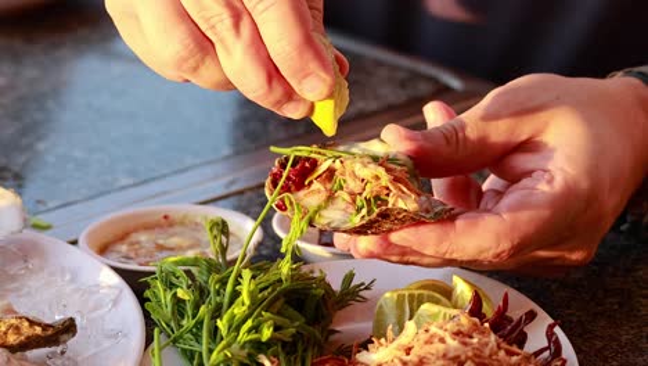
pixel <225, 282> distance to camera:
0.81 m
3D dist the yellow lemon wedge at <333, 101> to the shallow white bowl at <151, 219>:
0.20 m
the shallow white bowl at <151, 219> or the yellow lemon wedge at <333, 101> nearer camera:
the yellow lemon wedge
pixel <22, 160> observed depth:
1.08 m
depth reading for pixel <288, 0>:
0.75 m
